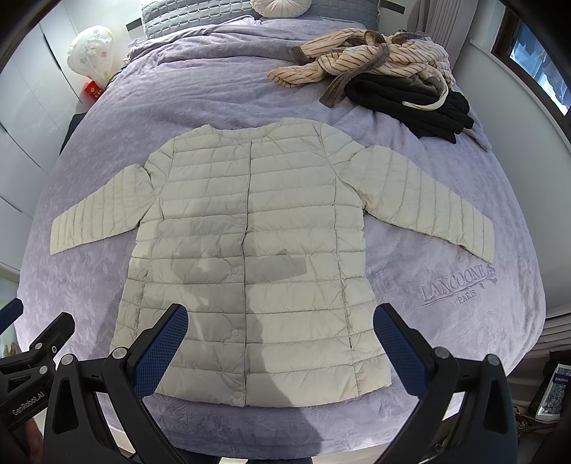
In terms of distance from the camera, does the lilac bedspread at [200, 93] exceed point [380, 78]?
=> yes
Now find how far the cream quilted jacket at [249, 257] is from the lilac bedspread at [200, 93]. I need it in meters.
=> about 0.591 m
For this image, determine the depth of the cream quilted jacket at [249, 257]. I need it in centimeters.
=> about 31.9 cm
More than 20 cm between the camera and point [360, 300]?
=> yes
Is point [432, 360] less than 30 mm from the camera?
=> no
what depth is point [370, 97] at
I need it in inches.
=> about 17.1 in
